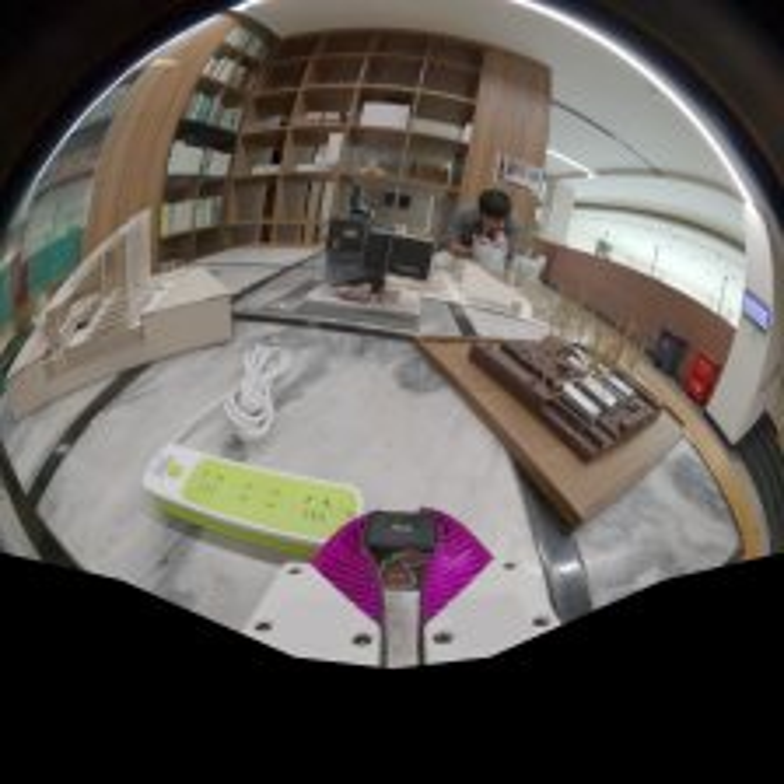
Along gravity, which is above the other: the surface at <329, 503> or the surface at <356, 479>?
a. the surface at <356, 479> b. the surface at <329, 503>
b.
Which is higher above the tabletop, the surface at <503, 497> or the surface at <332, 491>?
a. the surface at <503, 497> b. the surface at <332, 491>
b.
